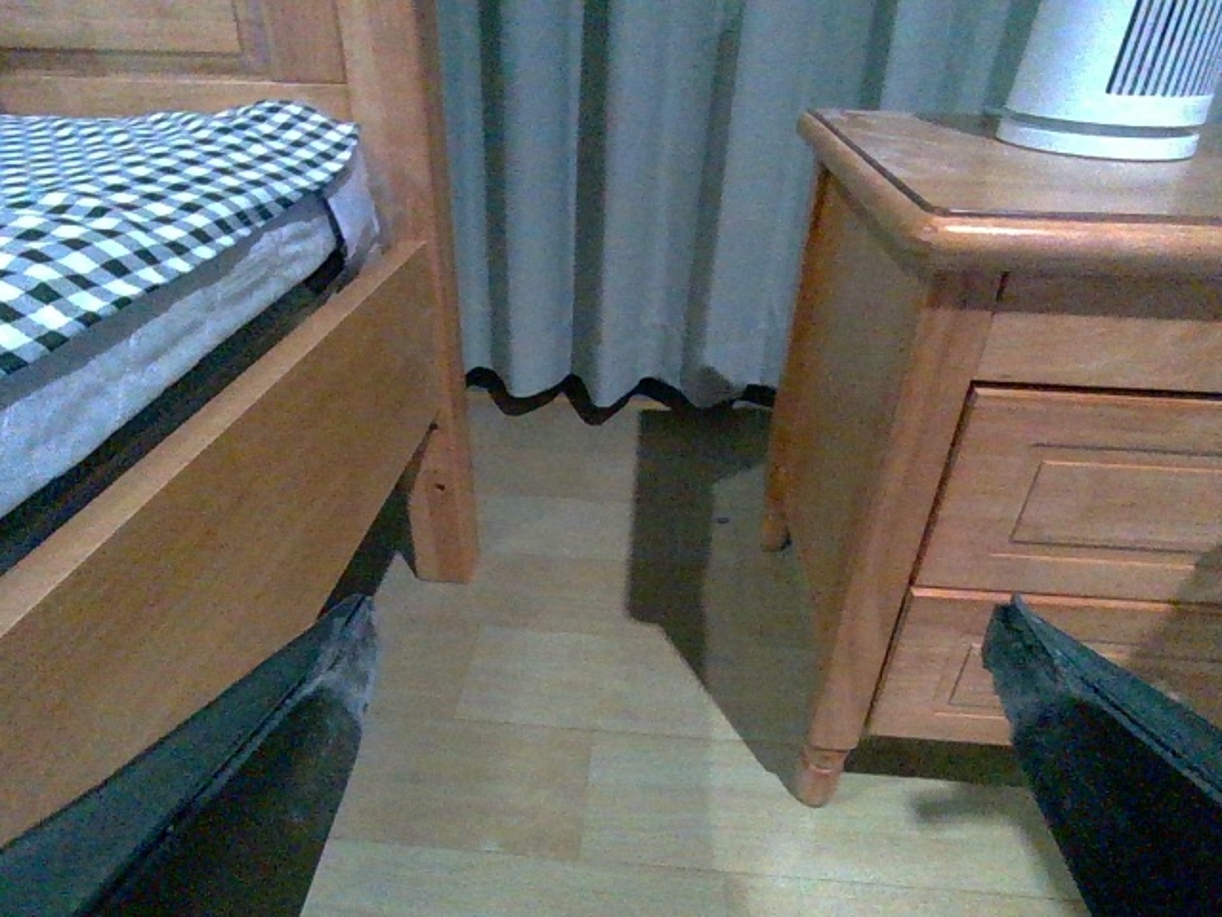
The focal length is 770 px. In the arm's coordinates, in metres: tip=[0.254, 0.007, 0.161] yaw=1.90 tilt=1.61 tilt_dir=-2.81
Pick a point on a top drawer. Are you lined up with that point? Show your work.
Top drawer: at (1089, 497)
Spot straight below the gripper: below the picture
Error right in the picture ≈ 0.273 m
Error up in the picture ≈ 0.301 m
Picture right, in the arm's axes = (cos(yaw), sin(yaw)) = (cos(1.90), sin(1.90)) = (-0.323, 0.946)
Picture up, in the arm's axes = (-sin(yaw), cos(yaw)) = (-0.946, -0.323)
Move = error right × picture right + error up × picture up = 0.273 × (-0.323, 0.946) + 0.301 × (-0.946, -0.323) = (-0.373, 0.161) m
New position = tip + move = (0.254, 0.007) + (-0.373, 0.161) = (-0.119, 0.168) m
Distance to move = √((-0.373)² + 0.161²) = 0.406 m
Lined up (within 0.02 m)? 0.406 ≥ 0.02, so no
